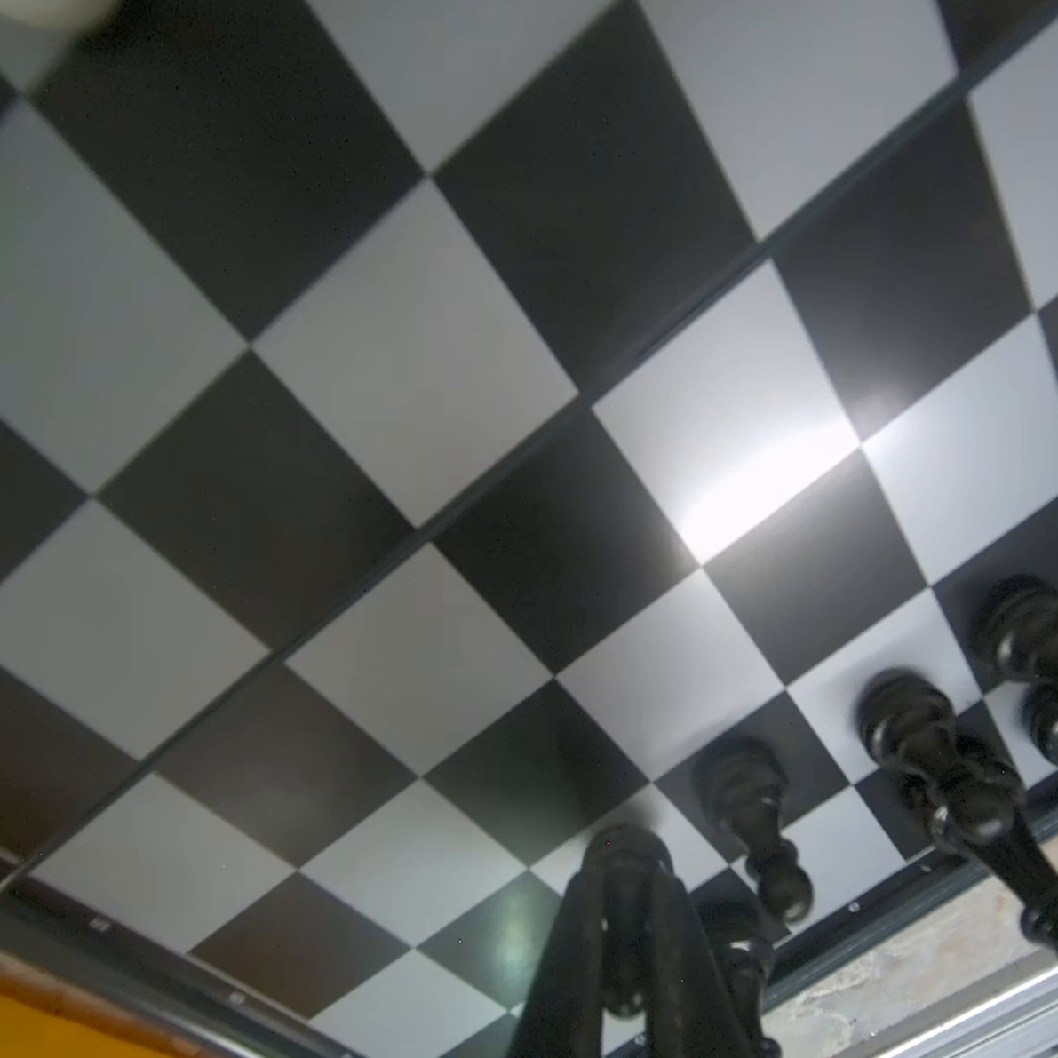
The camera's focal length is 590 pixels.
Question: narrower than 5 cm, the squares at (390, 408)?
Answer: Yes.

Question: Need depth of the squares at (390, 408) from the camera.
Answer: 7.4 cm.

